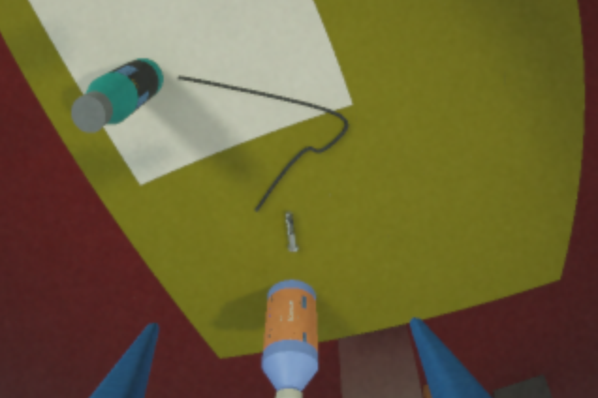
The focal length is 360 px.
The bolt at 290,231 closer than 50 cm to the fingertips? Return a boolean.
true
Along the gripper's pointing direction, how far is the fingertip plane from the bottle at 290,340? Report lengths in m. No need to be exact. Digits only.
0.18
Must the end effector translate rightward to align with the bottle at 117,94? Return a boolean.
false
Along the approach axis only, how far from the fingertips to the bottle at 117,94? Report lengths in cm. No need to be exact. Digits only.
18
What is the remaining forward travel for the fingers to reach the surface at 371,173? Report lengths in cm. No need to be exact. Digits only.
27
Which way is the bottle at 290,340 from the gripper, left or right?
right
